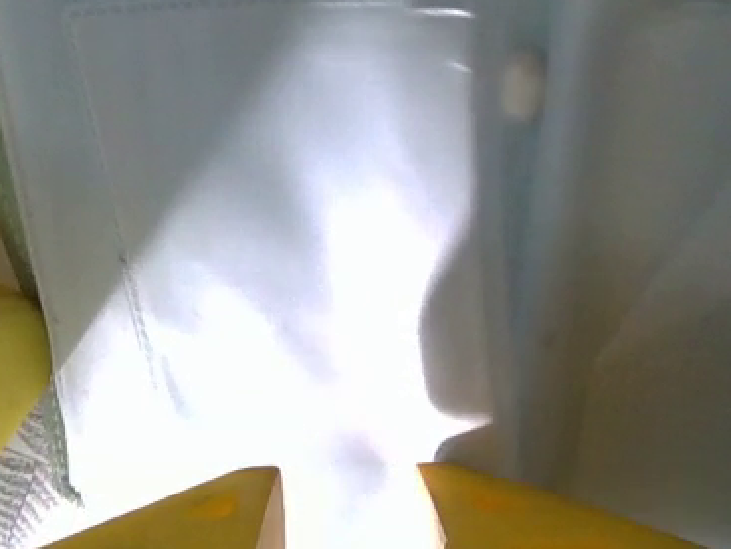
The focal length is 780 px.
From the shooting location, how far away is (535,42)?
74mm

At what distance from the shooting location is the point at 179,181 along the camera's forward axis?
0.336ft

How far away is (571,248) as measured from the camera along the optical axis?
8.3cm

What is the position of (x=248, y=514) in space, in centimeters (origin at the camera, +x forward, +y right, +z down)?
(7.8, -1.2, 2.4)

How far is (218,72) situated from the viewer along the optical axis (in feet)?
0.300

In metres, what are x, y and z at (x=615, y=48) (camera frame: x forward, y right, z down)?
(0.072, 0.023, -0.021)

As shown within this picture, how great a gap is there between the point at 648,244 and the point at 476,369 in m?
0.027

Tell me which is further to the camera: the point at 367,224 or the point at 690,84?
the point at 367,224

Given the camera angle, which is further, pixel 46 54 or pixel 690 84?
pixel 46 54

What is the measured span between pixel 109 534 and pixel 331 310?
39mm

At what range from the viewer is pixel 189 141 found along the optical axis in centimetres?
9.9

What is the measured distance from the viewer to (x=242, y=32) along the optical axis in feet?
0.287

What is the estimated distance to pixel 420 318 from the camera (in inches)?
3.79

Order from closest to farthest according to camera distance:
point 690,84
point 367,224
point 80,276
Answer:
point 690,84 < point 367,224 < point 80,276

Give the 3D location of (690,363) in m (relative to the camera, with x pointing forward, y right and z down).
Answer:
(0.083, 0.034, 0.009)

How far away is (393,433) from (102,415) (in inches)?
2.26

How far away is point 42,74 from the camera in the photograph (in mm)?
105

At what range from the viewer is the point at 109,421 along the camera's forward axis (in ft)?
0.445

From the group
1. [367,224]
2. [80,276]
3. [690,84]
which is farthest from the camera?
[80,276]

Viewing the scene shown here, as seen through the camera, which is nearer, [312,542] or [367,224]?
[367,224]

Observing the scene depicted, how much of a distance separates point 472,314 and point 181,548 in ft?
0.135

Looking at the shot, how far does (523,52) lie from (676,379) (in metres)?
0.039

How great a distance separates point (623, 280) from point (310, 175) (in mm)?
37
